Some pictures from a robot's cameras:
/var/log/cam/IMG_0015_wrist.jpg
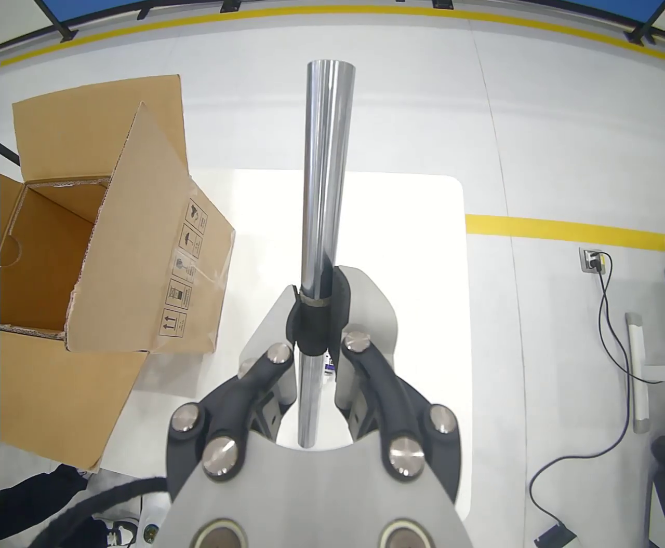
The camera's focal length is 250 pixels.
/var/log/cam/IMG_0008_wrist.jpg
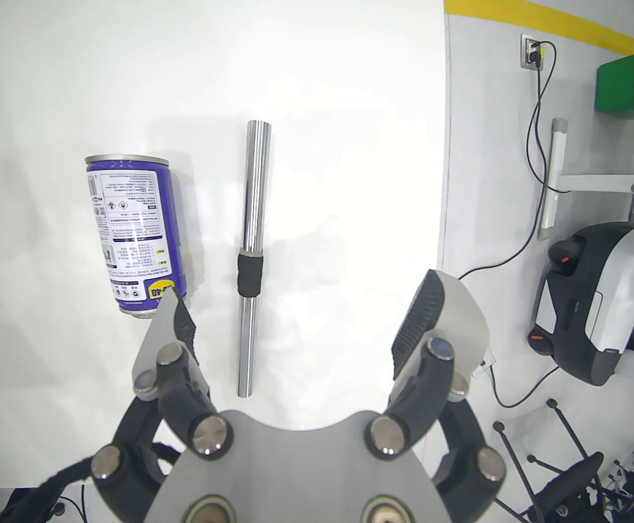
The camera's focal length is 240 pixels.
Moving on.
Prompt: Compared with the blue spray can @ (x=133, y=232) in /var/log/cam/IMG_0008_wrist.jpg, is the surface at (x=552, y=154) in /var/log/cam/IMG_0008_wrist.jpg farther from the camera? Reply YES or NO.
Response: YES

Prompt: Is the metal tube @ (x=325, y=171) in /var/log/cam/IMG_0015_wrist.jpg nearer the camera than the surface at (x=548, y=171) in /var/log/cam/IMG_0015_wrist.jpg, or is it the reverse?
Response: the metal tube @ (x=325, y=171) in /var/log/cam/IMG_0015_wrist.jpg

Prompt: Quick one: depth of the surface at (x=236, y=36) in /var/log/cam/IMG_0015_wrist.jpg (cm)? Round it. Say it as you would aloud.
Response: one hundred sixty-two centimetres

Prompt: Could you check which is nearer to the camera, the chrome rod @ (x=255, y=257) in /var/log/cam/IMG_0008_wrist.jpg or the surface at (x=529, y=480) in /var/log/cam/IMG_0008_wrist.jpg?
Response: the chrome rod @ (x=255, y=257) in /var/log/cam/IMG_0008_wrist.jpg

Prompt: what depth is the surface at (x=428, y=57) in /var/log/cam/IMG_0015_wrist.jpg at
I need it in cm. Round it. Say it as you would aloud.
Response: one hundred forty-five centimetres

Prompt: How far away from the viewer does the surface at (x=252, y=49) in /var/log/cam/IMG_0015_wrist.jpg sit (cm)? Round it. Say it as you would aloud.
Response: one hundred fifty-seven centimetres

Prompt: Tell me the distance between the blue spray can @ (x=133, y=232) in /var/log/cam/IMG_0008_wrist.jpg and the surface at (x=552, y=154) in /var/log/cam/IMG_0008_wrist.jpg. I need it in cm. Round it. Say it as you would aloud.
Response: one hundred forty-three centimetres

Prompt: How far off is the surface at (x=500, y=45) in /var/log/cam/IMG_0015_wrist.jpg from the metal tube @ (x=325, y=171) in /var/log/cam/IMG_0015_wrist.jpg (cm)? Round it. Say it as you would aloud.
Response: two hundred twenty-nine centimetres

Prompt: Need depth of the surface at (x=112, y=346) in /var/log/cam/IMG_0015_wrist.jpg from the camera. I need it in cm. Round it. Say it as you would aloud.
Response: twenty-two centimetres

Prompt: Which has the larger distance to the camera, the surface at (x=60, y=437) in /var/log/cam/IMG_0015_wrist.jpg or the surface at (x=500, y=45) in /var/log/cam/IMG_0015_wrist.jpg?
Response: the surface at (x=500, y=45) in /var/log/cam/IMG_0015_wrist.jpg

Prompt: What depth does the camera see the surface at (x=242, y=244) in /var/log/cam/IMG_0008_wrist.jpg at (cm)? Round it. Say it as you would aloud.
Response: eighteen centimetres

